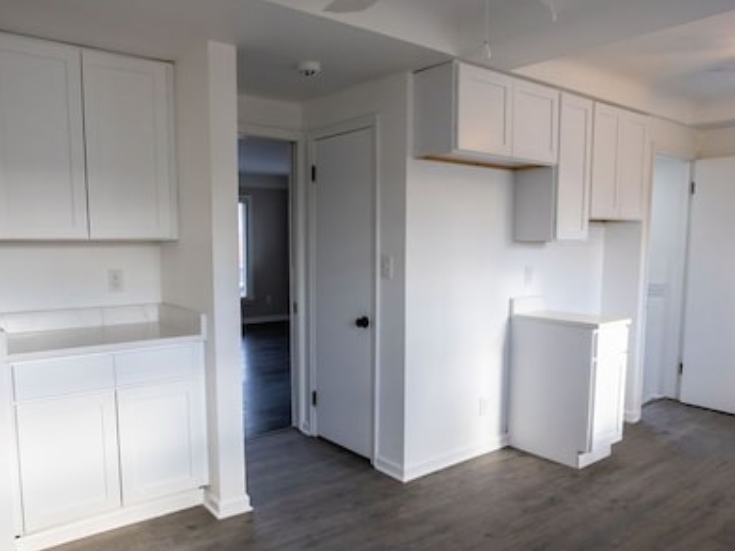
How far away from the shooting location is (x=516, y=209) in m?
3.83

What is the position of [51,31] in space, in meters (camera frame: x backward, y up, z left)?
(-2.59, 1.06, 1.38)

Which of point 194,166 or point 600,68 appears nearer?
point 194,166

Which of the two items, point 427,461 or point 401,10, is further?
point 427,461

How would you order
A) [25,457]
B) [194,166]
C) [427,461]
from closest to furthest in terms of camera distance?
[25,457] < [194,166] < [427,461]

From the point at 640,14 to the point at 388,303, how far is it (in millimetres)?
1838

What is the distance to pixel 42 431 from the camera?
2489 mm

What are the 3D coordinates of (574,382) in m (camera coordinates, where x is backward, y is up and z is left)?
(-3.54, -0.65, -1.25)

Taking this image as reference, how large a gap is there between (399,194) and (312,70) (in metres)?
0.80

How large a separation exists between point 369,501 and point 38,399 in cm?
170

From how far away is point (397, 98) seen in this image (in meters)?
3.30

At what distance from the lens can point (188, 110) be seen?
2915mm

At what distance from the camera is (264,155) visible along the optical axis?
7.27 meters

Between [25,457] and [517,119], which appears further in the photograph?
[517,119]

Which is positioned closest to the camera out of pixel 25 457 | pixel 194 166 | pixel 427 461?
pixel 25 457

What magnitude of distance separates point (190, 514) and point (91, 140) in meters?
1.91

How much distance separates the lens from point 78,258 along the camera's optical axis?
302 centimetres

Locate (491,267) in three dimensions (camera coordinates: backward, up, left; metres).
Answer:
(-3.74, 0.04, -0.78)

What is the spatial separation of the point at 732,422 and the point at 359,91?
370 centimetres

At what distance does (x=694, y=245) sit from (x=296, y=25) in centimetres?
382

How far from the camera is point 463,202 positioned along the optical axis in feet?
11.6

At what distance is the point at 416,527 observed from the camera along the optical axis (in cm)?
280

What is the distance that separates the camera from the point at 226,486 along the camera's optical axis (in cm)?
288
